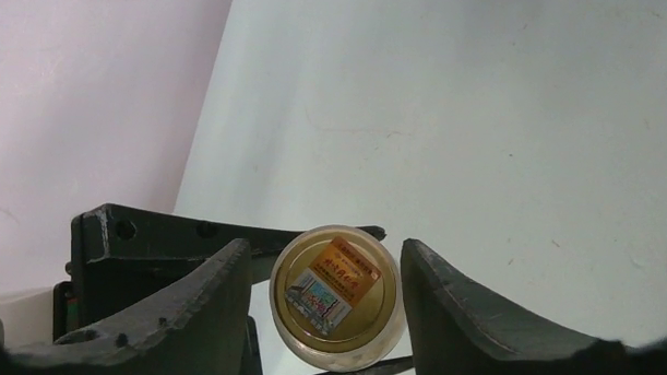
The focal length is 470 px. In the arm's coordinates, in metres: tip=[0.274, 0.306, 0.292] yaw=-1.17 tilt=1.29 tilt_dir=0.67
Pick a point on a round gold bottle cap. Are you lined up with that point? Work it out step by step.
Round gold bottle cap: at (335, 279)
Going straight down, the gripper lands at: (579, 303)
Offset right in the picture ≈ -0.009 m
Offset up in the picture ≈ -0.007 m, ignoring height (the point only appears above the landing spot because of the viewpoint)
Picture right, in the arm's axes = (cos(yaw), sin(yaw)) = (cos(-1.17), sin(-1.17)) = (0.390, -0.921)
Picture up, in the arm's axes = (-sin(yaw), cos(yaw)) = (0.921, 0.390)
Move = offset right × picture right + offset up × picture up = -0.009 × (0.390, -0.921) + (-0.007) × (0.921, 0.390) = (-0.010, 0.006) m
Goal = tip + move = (0.274, 0.306) + (-0.010, 0.006) = (0.264, 0.312) m
Length of the move = √((-0.010)² + 0.006²) = 0.012 m
Lined up (within 0.02 m)? 0.012 < 0.02, so yes
